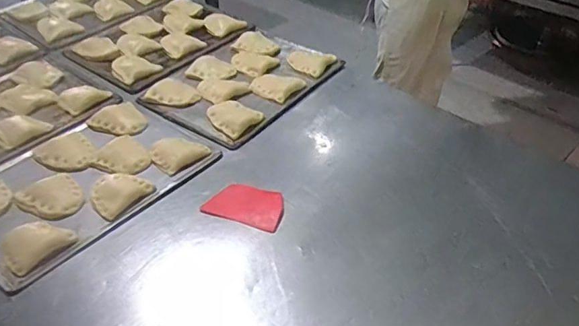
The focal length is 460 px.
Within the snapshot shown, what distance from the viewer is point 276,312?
69.9 centimetres

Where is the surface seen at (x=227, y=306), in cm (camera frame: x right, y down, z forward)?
(-9.4, 22.2, 70.8)

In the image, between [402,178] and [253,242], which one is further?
[402,178]

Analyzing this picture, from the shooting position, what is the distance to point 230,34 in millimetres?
1396

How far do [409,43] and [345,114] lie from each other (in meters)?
0.627

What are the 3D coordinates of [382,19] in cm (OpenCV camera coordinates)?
(31.4, -47.6, 154.3)

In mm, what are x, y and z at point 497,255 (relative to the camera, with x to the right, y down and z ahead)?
(365, 162, 769)

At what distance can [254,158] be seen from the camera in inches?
39.21

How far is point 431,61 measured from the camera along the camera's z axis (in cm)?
161.0

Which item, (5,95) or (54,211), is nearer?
(54,211)

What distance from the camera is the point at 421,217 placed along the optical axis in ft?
2.679

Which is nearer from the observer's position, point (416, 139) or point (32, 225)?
point (32, 225)

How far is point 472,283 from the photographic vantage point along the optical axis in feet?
2.383

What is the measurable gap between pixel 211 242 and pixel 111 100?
554mm

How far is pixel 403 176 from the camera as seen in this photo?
35.80 inches

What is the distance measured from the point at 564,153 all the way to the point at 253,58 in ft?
6.210

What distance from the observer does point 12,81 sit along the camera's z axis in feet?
4.093

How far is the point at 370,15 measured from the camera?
176.2 centimetres

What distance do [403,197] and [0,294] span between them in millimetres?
686

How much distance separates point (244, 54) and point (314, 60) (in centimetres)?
20.7

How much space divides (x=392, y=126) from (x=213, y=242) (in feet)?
1.677

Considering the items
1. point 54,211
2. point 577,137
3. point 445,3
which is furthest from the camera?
point 577,137

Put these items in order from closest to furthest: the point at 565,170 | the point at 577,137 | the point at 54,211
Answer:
the point at 54,211, the point at 565,170, the point at 577,137
